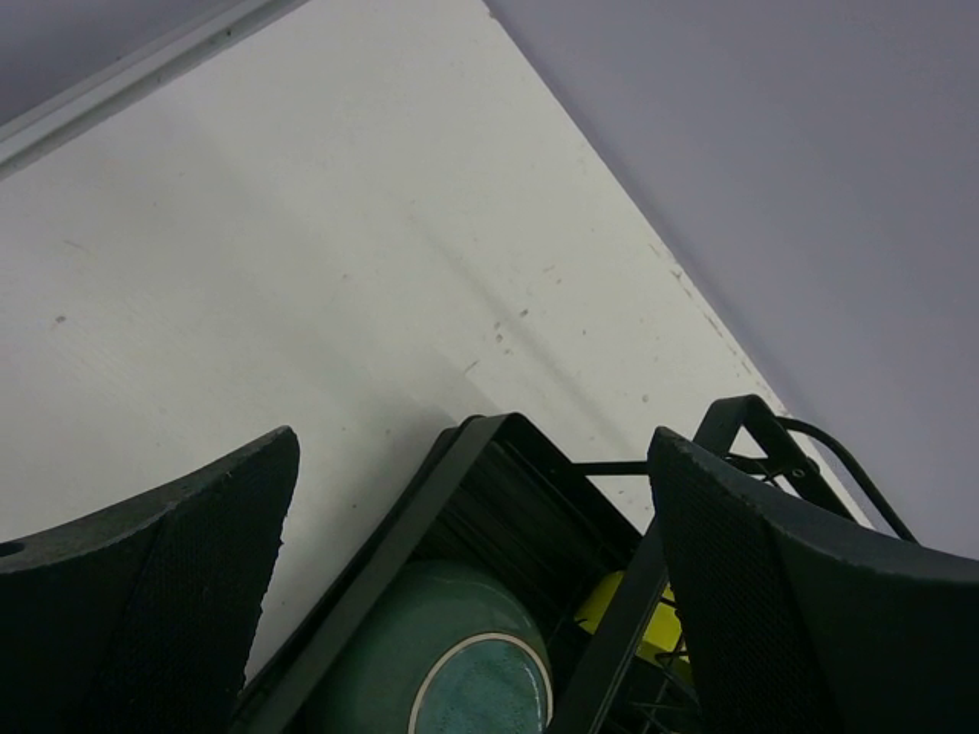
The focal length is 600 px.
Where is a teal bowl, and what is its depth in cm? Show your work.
Location: (459, 659)
Opposite edges: (346, 647), (545, 647)
Apparent size = 545 - 346 = 199 px
Physical size ≈ 11.7 cm
Depth = focal length · physical size / apparent size = 600 · 11.7 / 199 = 35.3 cm
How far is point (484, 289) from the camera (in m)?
0.520
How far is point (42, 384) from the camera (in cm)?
34.5
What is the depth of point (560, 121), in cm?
59.8
